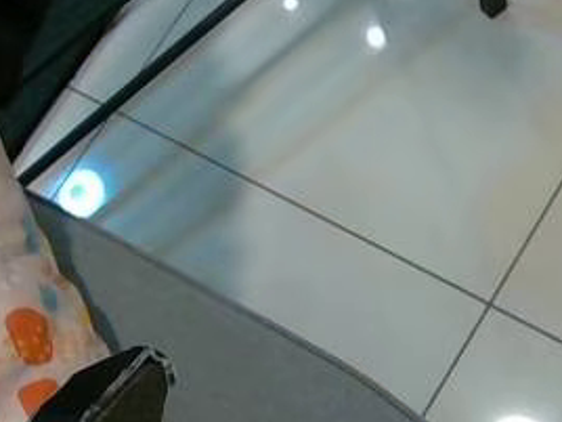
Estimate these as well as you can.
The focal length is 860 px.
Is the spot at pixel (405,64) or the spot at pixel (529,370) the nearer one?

The spot at pixel (529,370).

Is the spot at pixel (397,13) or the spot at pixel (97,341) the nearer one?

The spot at pixel (97,341).

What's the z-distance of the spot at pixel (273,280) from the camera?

39 inches.

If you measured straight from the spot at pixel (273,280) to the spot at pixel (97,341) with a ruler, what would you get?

19 inches.

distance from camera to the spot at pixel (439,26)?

43 inches.

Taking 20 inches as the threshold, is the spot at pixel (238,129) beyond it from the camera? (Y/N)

Y.

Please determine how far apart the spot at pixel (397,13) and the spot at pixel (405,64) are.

3 inches.

